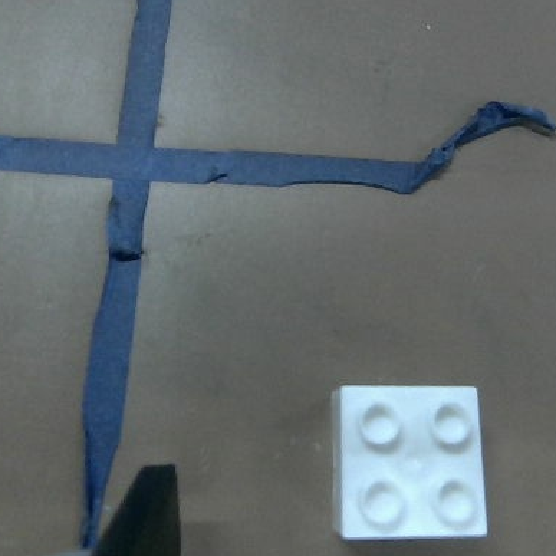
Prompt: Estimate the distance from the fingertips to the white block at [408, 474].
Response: 1.5cm.

